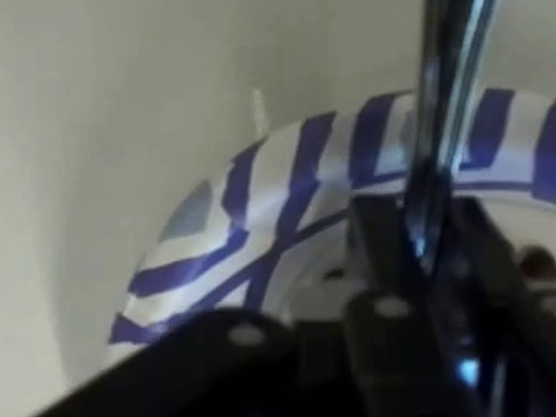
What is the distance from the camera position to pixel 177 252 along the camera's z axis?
0.667ft

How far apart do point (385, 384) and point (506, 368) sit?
0.107 feet

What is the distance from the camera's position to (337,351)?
0.129 metres

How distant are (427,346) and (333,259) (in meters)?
0.087

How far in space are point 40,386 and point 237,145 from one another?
8.3cm

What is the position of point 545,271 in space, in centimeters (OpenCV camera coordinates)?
(5.4, 1.3, 21.2)

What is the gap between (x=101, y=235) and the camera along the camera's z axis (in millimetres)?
243

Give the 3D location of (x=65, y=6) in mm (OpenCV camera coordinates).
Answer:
(-49, -47, 233)

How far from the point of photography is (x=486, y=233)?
155 millimetres

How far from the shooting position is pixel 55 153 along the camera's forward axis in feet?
0.794

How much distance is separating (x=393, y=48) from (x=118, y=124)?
0.066m

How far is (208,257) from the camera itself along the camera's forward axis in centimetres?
20.2

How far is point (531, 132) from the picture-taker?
17.4 cm

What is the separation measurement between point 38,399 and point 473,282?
14.8cm

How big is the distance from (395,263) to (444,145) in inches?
0.77

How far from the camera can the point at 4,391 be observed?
0.261 m

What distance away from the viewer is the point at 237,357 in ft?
0.381

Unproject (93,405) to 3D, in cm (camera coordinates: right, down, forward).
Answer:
(-1.9, 2.0, 10.7)
